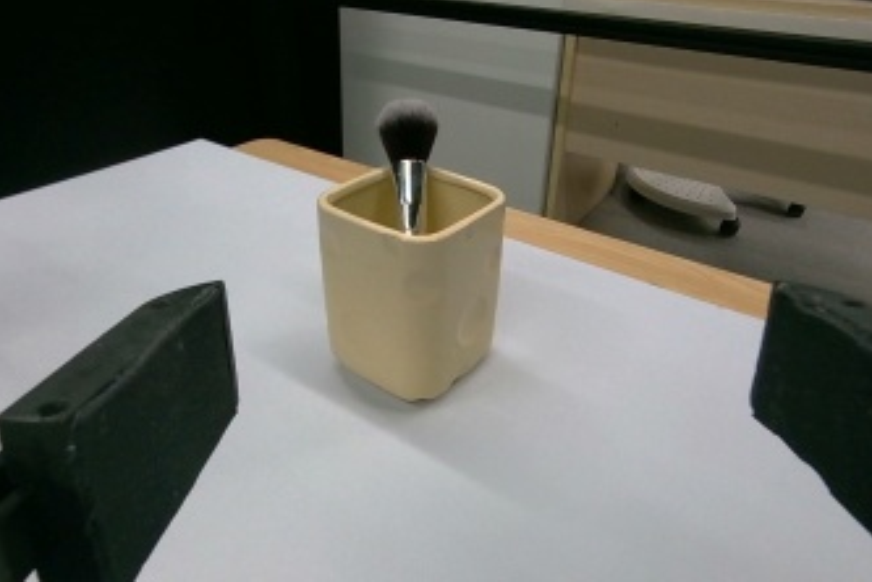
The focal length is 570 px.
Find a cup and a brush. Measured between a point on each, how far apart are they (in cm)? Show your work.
Cup: pixel (412, 284), depth ≈ 27.2 cm
Brush: pixel (404, 124), depth ≈ 31.8 cm
Difference across the image ≈ 8.8 cm
Depth difference = 31.8 - 27.2 = 4.6 cm
Straight-line distance = sqrt(difference across the image^2 + depth difference^2) = sqrt(8.8^2 + 4.6^2) = 9.9 cm
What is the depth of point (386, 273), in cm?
27.5
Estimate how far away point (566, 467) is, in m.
0.286
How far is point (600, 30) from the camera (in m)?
1.067
